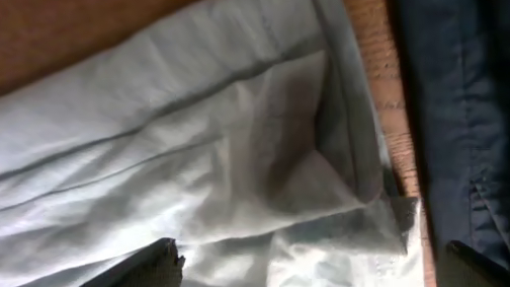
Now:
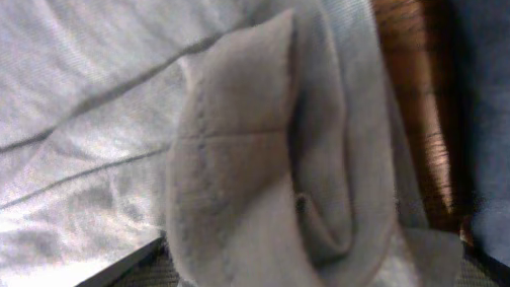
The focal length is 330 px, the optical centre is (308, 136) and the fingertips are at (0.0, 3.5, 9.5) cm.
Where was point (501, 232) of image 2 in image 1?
[446, 201]
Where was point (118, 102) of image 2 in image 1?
[191, 108]
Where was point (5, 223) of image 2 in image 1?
[101, 191]
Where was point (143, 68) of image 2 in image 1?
[208, 87]
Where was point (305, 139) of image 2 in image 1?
[322, 130]
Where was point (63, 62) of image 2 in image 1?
[159, 83]
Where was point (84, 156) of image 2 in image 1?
[164, 143]
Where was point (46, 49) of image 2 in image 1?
[150, 75]
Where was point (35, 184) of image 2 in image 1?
[129, 162]
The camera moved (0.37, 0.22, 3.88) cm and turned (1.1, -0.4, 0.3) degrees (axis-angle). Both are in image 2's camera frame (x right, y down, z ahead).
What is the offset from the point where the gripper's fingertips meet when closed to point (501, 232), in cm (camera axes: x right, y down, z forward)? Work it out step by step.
Match in image 1: (446, 201)
Lens distortion: small
Without the rotation = (446, 201) rotated by (-1.1, 0.4, -0.3) degrees = (450, 207)
Disparity in x = 450 - 501 = -51 px
Pixels from centre = 450 - 308 = 142 px
Depth = (focal length * move right - pixels from centre * move ahead) / disparity = (330 * 0.37 - 142 * 3.88) / (-51) = (122.1 - 550.96) / (-51) = -428.86 / (-51) = 8.4 cm
Right of the camera = (x - centre x) * depth / focal length = (501 - 308) * 8.4 / 330 = 4.9 cm
Down from the camera = (y - centre y) * depth / focal length = (232 - 136) * 8.4 / 330 = 2.4 cm
From the fingertips = (right, down, depth) - fingertips = (4.9, 2.4, 8.4) - (0.0, 3.5, 9.5) = (4.9, -1.1, -1.1) cm
Would the fingertips close on that exact spot? maybe
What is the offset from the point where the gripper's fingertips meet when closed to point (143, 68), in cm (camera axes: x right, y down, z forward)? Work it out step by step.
Match in image 1: (208, 87)
Lens distortion: small
Without the rotation = (208, 87) rotated by (-1.1, 0.4, -0.3) degrees = (211, 94)
Disparity in x = 211 - 143 = 68 px
Pixels from centre = 211 - 308 = -97 px
Depth = (focal length * move right - pixels from centre * move ahead) / disparity = (330 * 0.37 - (-97) * 3.88) / 68 = (122.1 - (-376.36)) / 68 = 498.46 / 68 = 7.3 cm
Right of the camera = (x - centre x) * depth / focal length = (143 - 308) * 7.3 / 330 = -3.6 cm
Down from the camera = (y - centre y) * depth / focal length = (68 - 136) * 7.3 / 330 = -1.5 cm
From the fingertips = (right, down, depth) - fingertips = (-3.6, -1.5, 7.3) - (0.0, 3.5, 9.5) = (-3.6, -5.0, -2.2) cm
Would the fingertips close on that exact spot? no
